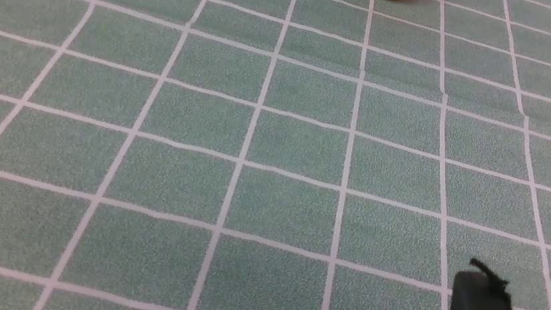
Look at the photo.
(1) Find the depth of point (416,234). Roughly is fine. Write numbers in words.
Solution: Twenty-six centimetres.
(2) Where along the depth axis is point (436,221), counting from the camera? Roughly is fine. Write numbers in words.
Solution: Twenty-six centimetres.
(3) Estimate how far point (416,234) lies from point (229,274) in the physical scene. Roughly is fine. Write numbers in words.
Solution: Eight centimetres.
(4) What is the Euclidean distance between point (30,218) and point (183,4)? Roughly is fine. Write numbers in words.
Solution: Sixteen centimetres.
